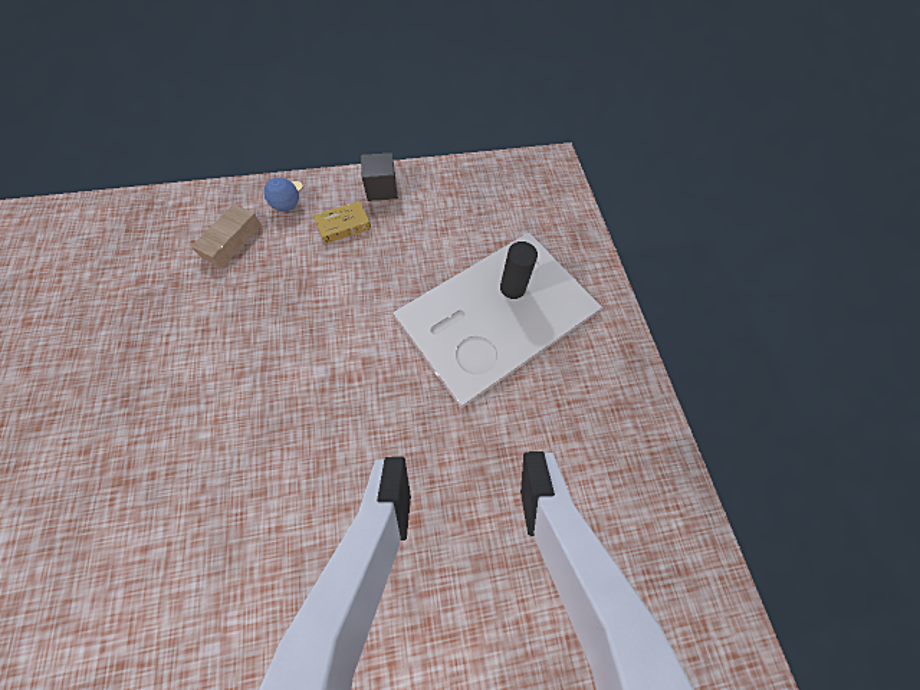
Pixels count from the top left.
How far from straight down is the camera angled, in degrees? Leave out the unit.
24

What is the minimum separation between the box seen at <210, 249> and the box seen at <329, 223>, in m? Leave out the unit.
0.066

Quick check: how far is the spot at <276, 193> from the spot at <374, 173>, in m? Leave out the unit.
0.118

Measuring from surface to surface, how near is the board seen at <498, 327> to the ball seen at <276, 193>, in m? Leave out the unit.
0.197

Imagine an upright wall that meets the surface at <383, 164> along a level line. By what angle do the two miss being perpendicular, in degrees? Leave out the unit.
0

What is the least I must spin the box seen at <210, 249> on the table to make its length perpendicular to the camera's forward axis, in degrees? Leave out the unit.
63

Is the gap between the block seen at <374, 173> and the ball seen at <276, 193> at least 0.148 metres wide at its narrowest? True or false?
false

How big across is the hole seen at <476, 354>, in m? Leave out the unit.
0.045

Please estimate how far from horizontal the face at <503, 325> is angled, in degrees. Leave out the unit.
0

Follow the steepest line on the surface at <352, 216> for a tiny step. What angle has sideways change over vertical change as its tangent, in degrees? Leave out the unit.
90

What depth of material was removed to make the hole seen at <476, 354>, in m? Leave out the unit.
0.003

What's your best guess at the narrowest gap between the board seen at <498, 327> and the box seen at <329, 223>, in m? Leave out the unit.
0.122

